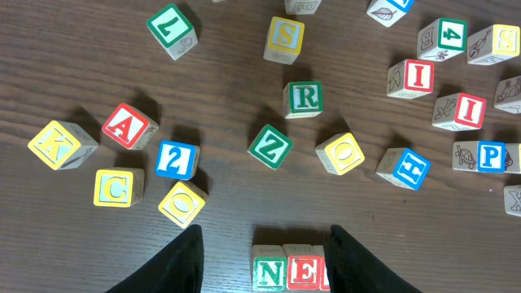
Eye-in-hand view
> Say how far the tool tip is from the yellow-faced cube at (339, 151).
I estimate 0.162m.
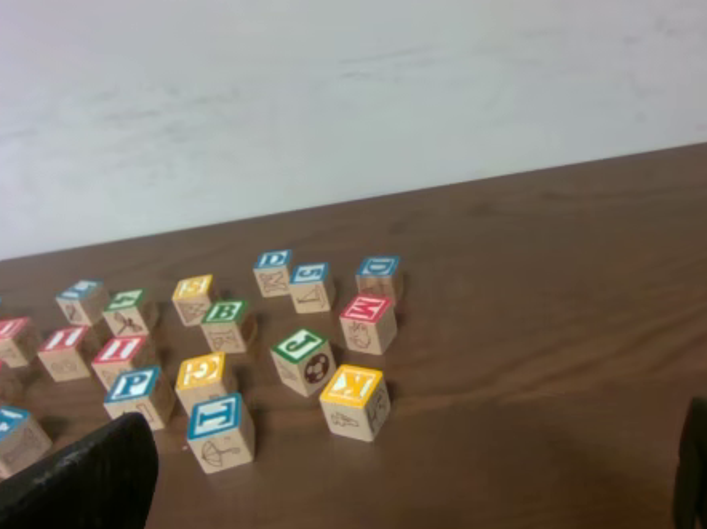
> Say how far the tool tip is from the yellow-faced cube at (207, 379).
I estimate 0.273m.
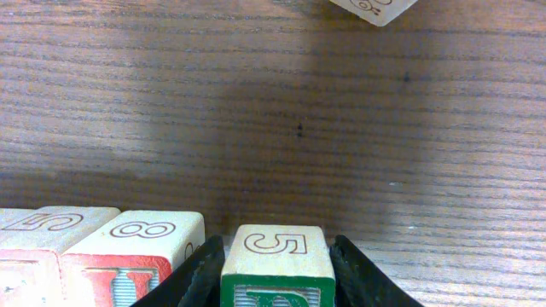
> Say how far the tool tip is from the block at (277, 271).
I estimate 0.025m.
